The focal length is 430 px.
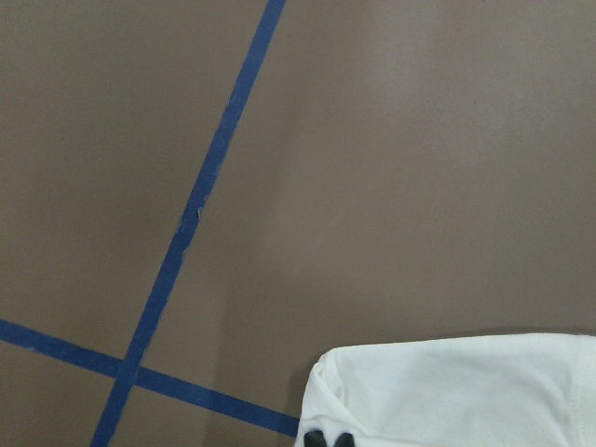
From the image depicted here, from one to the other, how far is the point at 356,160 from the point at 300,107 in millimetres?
45

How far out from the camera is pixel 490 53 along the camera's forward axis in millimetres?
271

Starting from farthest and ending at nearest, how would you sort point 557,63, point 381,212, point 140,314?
point 557,63, point 381,212, point 140,314

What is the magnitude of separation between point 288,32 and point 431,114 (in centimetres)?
9.9

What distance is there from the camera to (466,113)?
264 millimetres

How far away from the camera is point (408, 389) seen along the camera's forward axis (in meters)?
0.234

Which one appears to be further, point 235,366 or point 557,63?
point 557,63

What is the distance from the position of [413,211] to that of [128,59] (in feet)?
0.602

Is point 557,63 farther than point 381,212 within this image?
Yes

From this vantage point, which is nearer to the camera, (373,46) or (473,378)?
(473,378)

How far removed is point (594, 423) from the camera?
244 millimetres

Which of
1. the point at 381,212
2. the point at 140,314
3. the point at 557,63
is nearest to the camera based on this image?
the point at 140,314

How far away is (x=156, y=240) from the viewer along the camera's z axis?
0.233m

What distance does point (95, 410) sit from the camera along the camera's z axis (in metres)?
0.220

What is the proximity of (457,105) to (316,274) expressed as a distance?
0.135 m

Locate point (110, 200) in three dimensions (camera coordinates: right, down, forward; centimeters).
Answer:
(-10.1, -1.4, 23.3)

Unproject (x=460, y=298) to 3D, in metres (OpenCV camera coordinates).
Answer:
(0.094, 0.042, 0.250)

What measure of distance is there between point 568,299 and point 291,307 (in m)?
0.167

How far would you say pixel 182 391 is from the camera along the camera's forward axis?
226mm

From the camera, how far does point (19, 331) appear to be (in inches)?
8.65

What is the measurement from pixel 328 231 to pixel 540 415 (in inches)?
6.23

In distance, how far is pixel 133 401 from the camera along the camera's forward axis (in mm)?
223

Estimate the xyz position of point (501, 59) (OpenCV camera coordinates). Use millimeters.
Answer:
(127, -105, 271)
